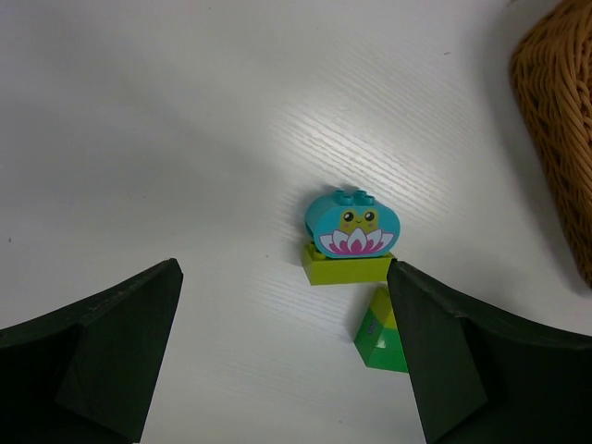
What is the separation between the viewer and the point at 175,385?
0.30 meters

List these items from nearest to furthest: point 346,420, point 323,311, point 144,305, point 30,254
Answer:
point 144,305 < point 30,254 < point 323,311 < point 346,420

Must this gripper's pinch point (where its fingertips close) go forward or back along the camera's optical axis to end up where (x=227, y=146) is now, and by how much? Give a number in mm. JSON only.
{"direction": "forward", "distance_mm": 98}

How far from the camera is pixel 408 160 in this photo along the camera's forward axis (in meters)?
0.27

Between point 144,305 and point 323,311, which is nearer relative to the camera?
point 144,305

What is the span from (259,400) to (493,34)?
34.6 centimetres

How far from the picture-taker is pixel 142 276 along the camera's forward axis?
0.12 meters

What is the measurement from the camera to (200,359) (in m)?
0.30

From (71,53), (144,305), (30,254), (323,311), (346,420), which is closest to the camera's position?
(144,305)

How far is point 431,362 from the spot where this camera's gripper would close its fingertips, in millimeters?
68

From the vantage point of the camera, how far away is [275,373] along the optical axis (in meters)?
0.32

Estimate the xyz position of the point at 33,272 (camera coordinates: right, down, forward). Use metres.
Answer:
(-0.185, 0.035, 0.250)

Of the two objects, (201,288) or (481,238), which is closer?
(201,288)

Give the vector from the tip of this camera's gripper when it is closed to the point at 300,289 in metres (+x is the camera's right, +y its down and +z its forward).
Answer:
(0.007, 0.035, 0.143)

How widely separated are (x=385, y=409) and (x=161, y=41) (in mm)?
364

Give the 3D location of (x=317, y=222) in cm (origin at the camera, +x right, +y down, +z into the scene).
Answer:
(1.2, 0.0, 24.6)

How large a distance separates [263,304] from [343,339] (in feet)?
0.27

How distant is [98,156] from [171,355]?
16.3 centimetres

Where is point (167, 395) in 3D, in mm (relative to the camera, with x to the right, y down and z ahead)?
(-111, 146, 303)

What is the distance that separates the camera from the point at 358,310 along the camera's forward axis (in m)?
0.31

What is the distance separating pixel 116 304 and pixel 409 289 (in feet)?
0.30

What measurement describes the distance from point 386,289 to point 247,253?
0.12m

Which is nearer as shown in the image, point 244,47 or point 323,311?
point 244,47

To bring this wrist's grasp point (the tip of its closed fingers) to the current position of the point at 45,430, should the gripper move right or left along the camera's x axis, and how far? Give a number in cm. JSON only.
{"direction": "left", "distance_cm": 4.4}

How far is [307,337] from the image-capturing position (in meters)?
0.31

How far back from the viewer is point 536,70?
241mm

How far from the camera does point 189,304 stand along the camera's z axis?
279 mm
